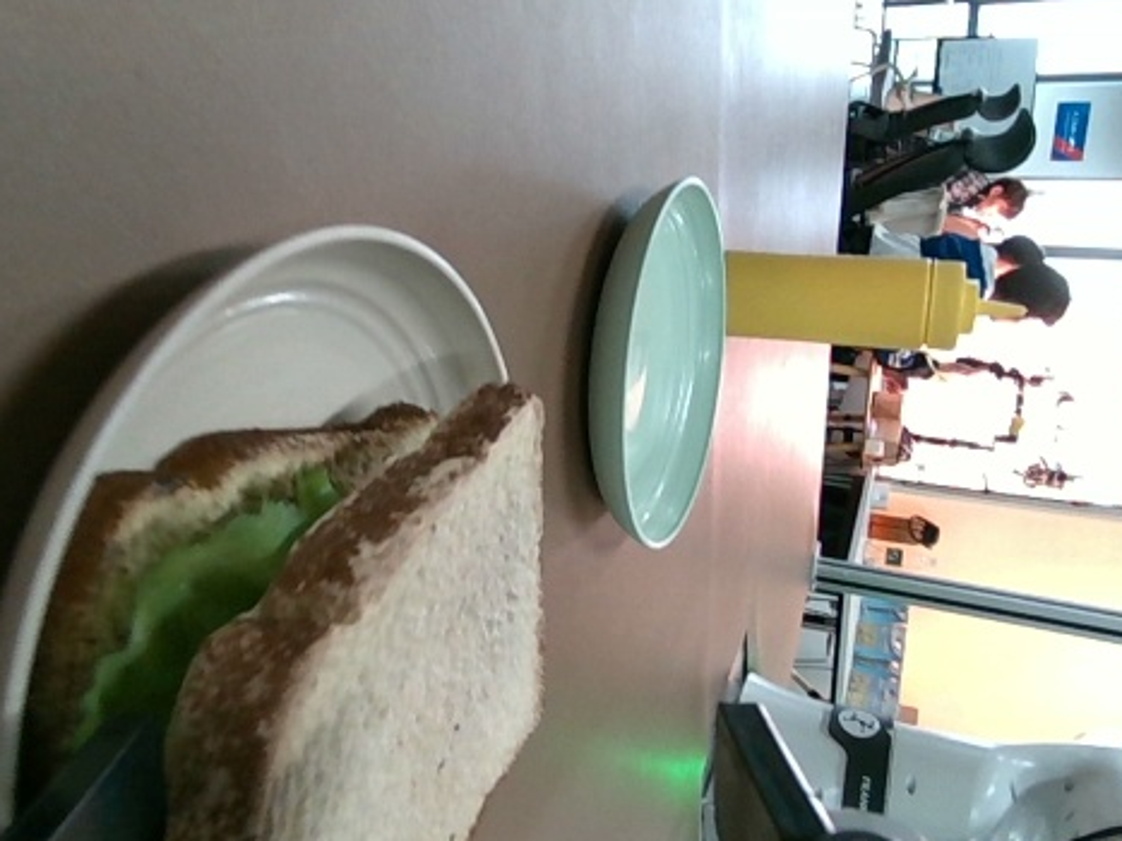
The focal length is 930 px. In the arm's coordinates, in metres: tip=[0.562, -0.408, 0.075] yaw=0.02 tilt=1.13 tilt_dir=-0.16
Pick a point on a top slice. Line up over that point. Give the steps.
Top slice: pixel (378, 681)
Where the gripper would land: (373, 706)
Offset right in the picture ≈ 0.002 m
Offset up in the picture ≈ 0.004 m
Picture right, in the arm's axes = (cos(yaw), sin(yaw)) = (cos(0.02), sin(0.02)) = (1.000, 0.020)
Picture up, in the arm's axes = (-sin(yaw), cos(yaw)) = (-0.020, 1.000)
Move = offset right × picture right + offset up × picture up = 0.002 × (1.000, 0.020) + 0.004 × (-0.020, 1.000) = (0.002, 0.004) m
New position = tip + move = (0.562, -0.408) + (0.002, 0.004) = (0.564, -0.404) m
Distance to move = √(0.002² + 0.004²) = 0.004 m
Already lined up (within 0.02 m)? 0.004 < 0.02, so yes
